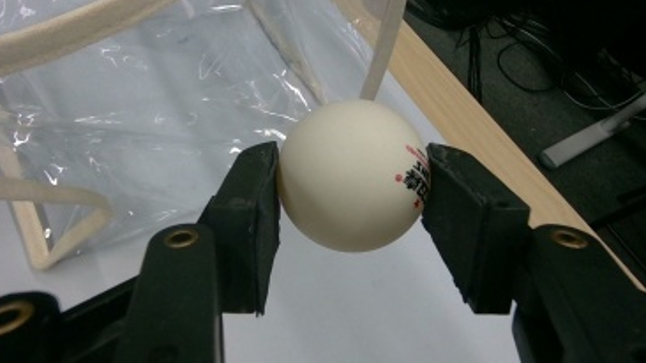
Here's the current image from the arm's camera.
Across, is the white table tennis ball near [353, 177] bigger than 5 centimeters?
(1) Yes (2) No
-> (2) No
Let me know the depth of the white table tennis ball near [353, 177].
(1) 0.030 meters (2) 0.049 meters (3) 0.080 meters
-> (3) 0.080 meters
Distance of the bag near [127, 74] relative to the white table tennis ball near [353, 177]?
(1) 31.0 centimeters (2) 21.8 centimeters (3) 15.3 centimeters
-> (1) 31.0 centimeters
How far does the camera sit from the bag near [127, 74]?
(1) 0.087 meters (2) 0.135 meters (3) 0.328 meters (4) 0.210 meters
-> (3) 0.328 meters
